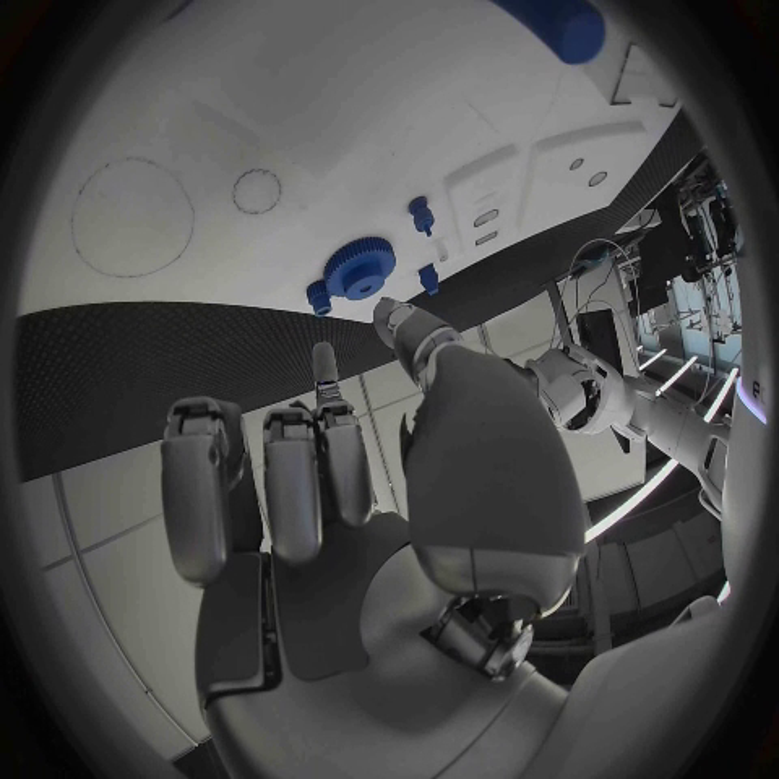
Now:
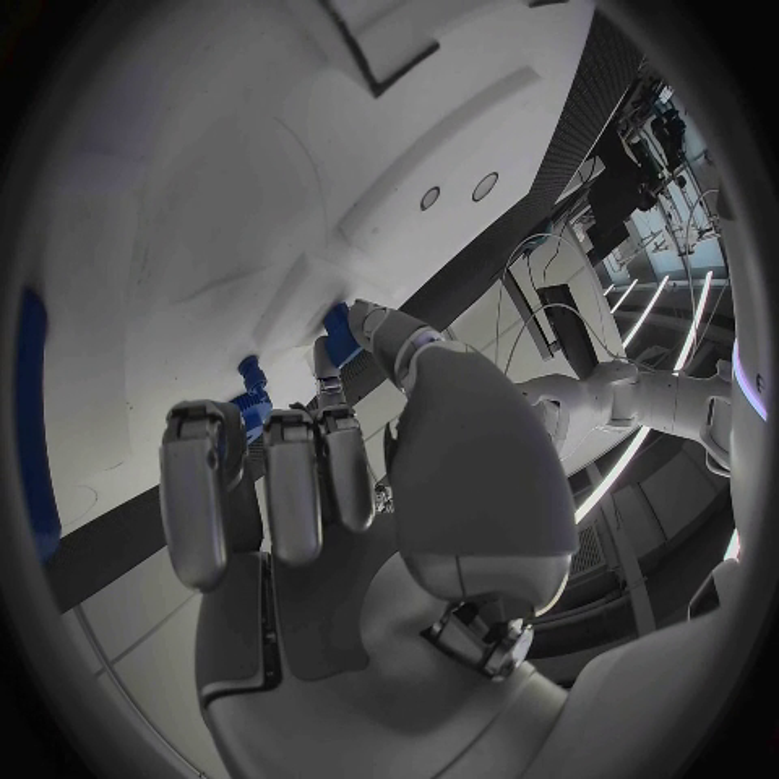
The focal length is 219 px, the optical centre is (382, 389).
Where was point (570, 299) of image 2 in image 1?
[611, 325]
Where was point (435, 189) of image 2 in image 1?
[578, 161]
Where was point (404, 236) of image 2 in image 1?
[549, 180]
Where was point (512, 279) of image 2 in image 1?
[557, 294]
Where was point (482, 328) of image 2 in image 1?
[516, 336]
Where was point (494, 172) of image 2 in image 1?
[603, 172]
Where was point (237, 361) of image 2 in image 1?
[420, 191]
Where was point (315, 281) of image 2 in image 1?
[504, 169]
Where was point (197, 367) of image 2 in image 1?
[408, 162]
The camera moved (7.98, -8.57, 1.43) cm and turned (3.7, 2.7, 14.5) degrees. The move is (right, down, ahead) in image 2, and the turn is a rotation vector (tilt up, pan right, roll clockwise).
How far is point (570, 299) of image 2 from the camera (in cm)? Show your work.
Same point in image 1: (611, 325)
Lens distortion: too large to triangulate
Estimated depth ≈ 41.5 cm
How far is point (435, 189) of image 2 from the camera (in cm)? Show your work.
Same point in image 1: (578, 161)
Lens distortion: too large to triangulate
Estimated depth ≈ 9.1 cm
